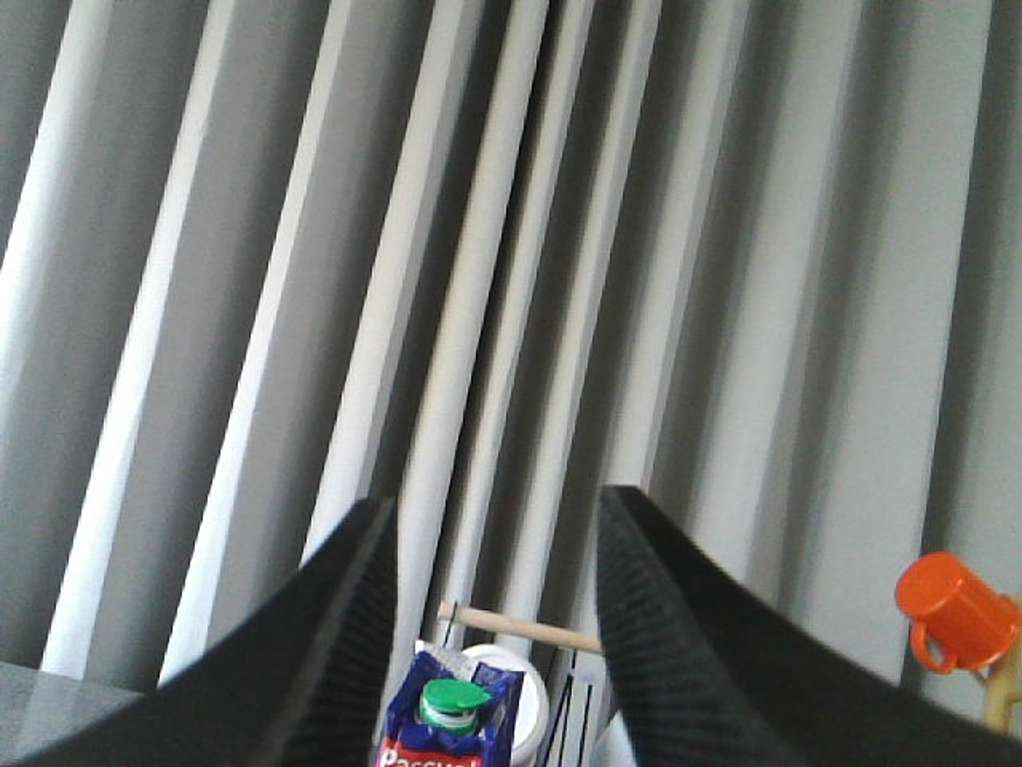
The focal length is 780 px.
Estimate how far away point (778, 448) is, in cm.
83.7
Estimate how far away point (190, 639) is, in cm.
79.9
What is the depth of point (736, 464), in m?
0.836
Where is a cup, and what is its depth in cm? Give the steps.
Position in the image: (960, 615)
Endpoints: (918, 659), (980, 579)
Size in pixels = √((980 - 918)² + (659 - 579)²) = 101 px
Actual size ≈ 9.1 cm
Depth = focal length · actual size / size in pixels = 780 · 9.1 / 101 = 70.3 cm
